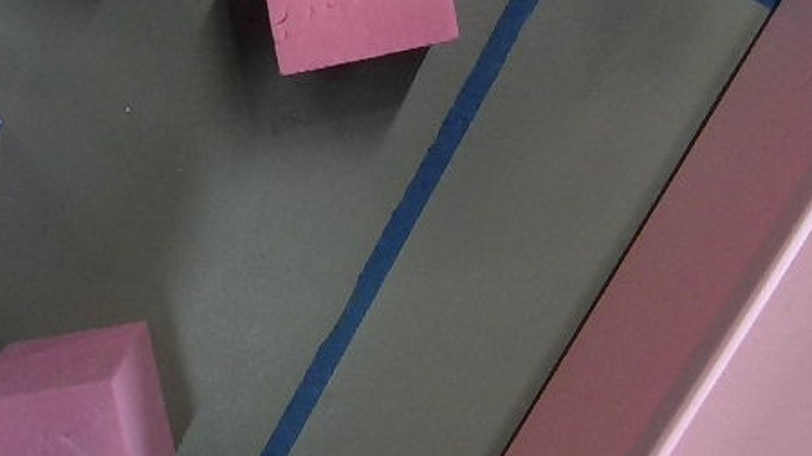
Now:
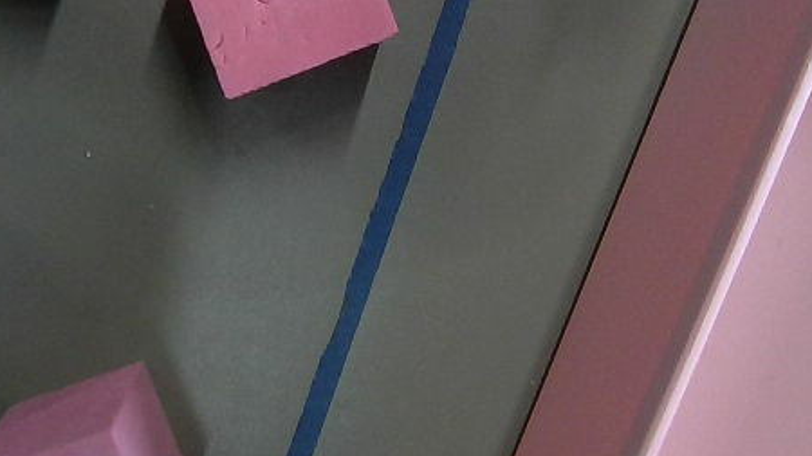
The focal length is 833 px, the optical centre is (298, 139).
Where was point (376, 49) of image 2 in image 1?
[425, 52]
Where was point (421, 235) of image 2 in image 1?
[438, 241]
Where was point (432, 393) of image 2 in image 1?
[423, 398]
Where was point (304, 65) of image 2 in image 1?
[360, 54]
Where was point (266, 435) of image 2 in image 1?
[253, 413]
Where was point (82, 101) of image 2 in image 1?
[129, 57]
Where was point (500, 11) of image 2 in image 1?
[552, 36]
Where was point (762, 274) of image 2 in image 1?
[763, 334]
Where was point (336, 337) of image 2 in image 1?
[338, 328]
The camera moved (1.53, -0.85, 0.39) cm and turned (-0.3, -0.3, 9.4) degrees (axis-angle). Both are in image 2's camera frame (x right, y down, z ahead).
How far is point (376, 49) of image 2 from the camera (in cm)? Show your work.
Match in image 1: (425, 52)
Lens distortion: small
With the camera's turn undone = (425, 52) rotated by (0.3, 0.3, -9.4) degrees = (413, 28)
Parallax in x = 413 - 376 = 37 px
Pixels from centre = 413 - 298 = 115 px
Depth = (focal length * move right - pixels from centre * move ahead) / parallax = (833 * 1.53 - 115 * 0.39) / 37 = (1274.49 - 44.85) / 37 = 1229.64 / 37 = 33.2 cm
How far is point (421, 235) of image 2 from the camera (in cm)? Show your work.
Match in image 1: (438, 241)
Lens distortion: small
With the camera's turn undone = (438, 241) rotated by (0.3, 0.3, -9.4) degrees = (457, 212)
Parallax in x = 457 - 421 = 36 px
Pixels from centre = 457 - 298 = 159 px
Depth = (focal length * move right - pixels from centre * move ahead) / parallax = (833 * 1.53 - 159 * 0.39) / 36 = (1274.49 - 62.01) / 36 = 1212.48 / 36 = 33.7 cm
